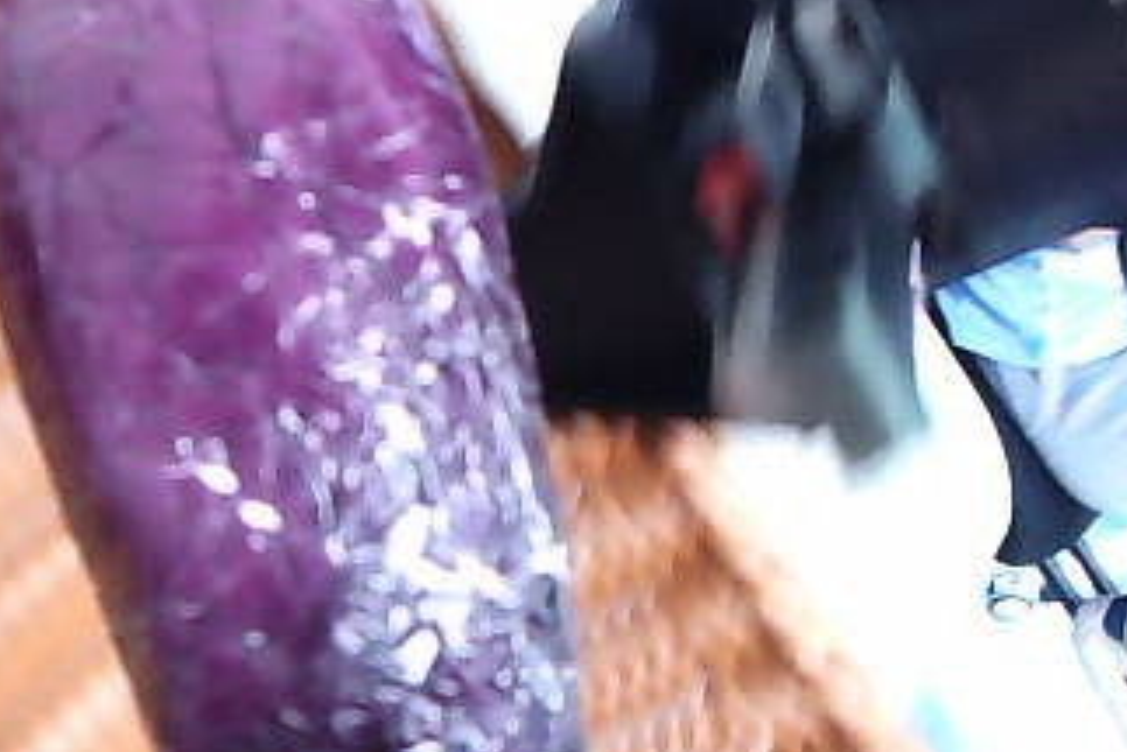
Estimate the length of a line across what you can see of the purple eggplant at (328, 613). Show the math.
Real size ~ 3.0 cm
Edges: (130, 663), (565, 555)
Size in pixels = sqrt((565 - 130)**2 + (663 - 555)**2) = 448 px
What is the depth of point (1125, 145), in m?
0.202
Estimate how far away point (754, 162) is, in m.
0.200
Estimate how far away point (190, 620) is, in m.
0.100
